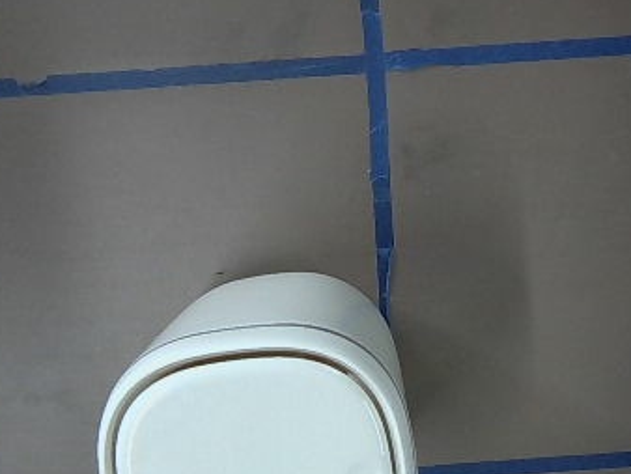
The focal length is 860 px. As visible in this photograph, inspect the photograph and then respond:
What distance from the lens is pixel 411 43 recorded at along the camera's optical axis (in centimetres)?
44.7

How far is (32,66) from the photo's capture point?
46.4cm

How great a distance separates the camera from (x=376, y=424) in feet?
1.138

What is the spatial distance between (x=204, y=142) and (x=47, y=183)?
87 mm

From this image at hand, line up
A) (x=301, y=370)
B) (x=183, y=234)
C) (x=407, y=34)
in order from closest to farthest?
(x=301, y=370) → (x=407, y=34) → (x=183, y=234)

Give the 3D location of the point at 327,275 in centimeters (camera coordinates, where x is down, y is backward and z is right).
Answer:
(2.1, -47.8, 0.7)

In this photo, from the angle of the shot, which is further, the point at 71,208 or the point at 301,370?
the point at 71,208

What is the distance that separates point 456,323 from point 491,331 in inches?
0.81

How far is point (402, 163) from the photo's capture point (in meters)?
0.461

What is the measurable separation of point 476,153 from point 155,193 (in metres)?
0.174

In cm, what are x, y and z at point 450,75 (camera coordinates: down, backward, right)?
(-8.5, -44.9, 7.1)

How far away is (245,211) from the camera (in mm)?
473

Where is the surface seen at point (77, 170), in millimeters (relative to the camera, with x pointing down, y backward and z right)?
(-35, -475, -126)

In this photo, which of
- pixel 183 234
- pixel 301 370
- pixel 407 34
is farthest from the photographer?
pixel 183 234

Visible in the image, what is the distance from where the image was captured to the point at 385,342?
0.416 m

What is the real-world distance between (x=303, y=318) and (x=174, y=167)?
0.148 meters

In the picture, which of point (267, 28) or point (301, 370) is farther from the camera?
point (267, 28)

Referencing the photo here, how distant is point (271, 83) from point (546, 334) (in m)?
0.205

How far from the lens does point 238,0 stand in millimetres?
449

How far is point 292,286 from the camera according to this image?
0.437m

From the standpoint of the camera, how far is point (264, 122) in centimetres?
46.2

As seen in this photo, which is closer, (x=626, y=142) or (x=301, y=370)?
(x=301, y=370)

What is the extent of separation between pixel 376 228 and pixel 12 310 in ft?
0.676
